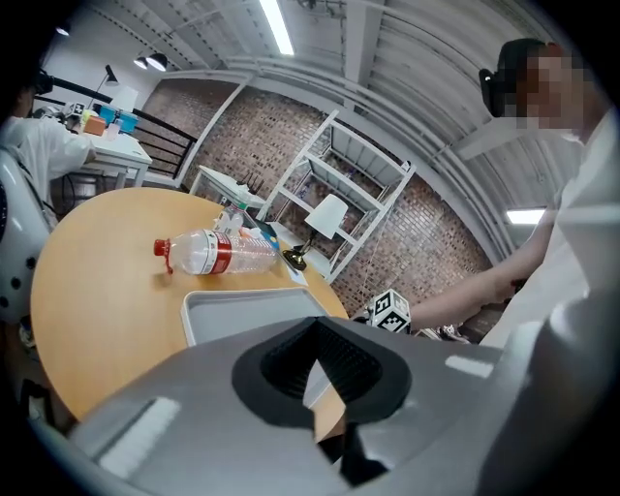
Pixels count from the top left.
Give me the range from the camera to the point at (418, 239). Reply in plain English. 178 cm or so.
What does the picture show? A fisheye view past a gripper shows a round wooden table with a bottle, a tray and a small lamp, with a person standing to the right.
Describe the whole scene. A gripper is in the foreground beside a round wooden table that holds a clear plastic bottle, a pale tray and a lamp with a white shade. A person in a white top stands on the right, and another person sits near a white desk on the left. Behind them are a brick wall, a white shelving unit and a white ceiling with lights.
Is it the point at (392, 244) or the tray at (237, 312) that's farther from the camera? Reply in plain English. The point at (392, 244), it's more distant.
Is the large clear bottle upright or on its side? The large clear bottle is lying on its side.
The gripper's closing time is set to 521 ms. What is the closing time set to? 521 ms
